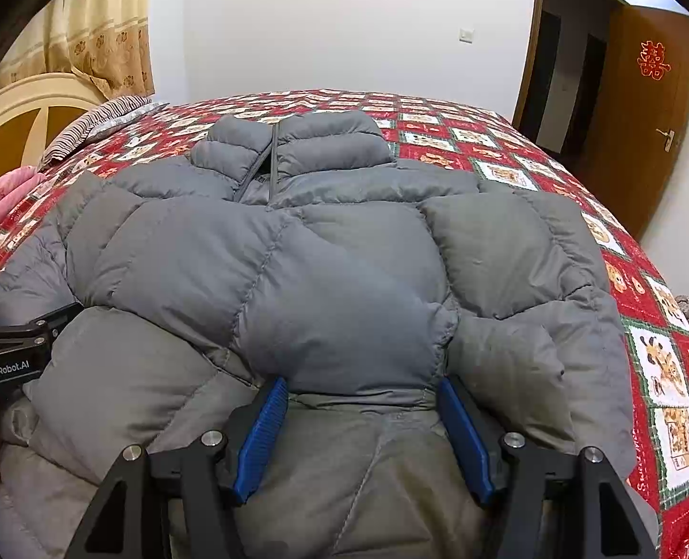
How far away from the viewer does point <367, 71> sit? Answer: 159.7 centimetres
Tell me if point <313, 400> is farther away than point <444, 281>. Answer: No
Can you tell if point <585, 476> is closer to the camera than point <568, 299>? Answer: Yes
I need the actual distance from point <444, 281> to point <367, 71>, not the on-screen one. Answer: 203.5 centimetres
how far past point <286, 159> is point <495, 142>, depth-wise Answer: 23.1 centimetres
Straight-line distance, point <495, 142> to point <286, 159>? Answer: 43.5 centimetres
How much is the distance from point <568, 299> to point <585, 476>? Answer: 9.0 centimetres
